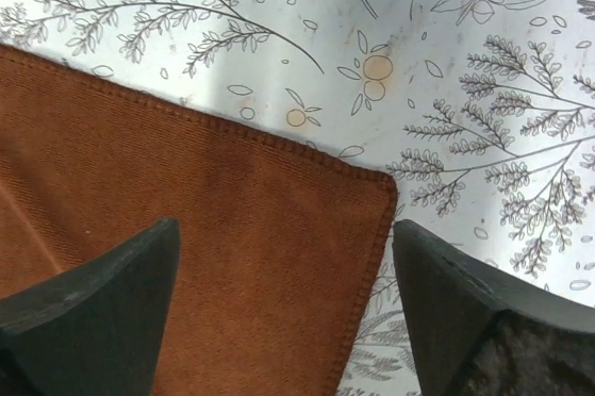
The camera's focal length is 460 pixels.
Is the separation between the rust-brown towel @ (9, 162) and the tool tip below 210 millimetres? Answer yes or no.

yes

